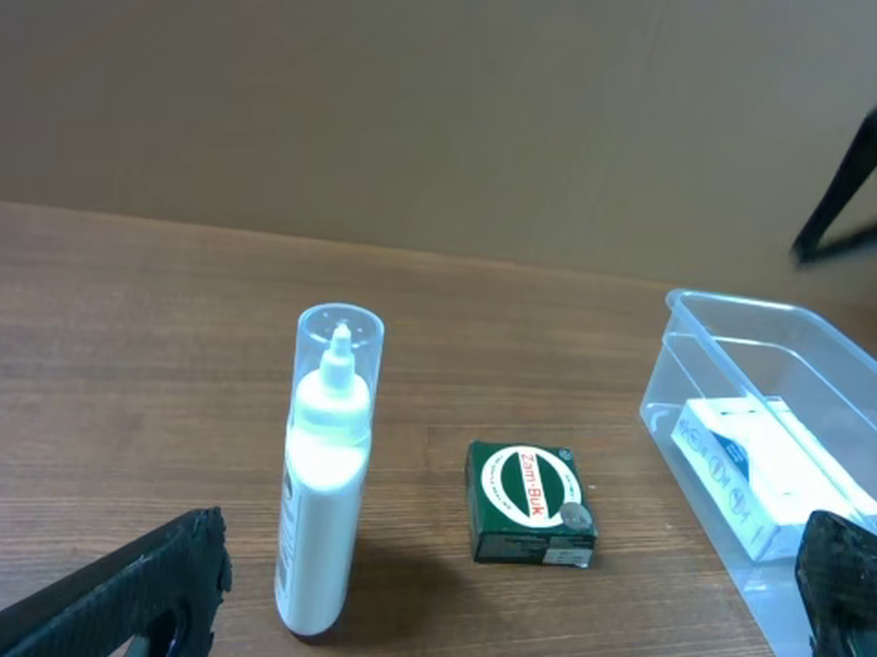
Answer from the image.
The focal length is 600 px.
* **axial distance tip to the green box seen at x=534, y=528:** 6.1 inches
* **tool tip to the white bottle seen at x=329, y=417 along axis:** 3.9 inches
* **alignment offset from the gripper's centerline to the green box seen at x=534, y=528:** right 0.4 inches, down 5.9 inches
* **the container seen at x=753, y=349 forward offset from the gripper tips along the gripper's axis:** 12.8 inches
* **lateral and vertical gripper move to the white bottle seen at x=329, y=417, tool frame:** left 2.5 inches, down 1.7 inches
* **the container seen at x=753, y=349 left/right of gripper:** right
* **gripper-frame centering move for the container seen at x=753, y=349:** right 7.1 inches, down 5.5 inches
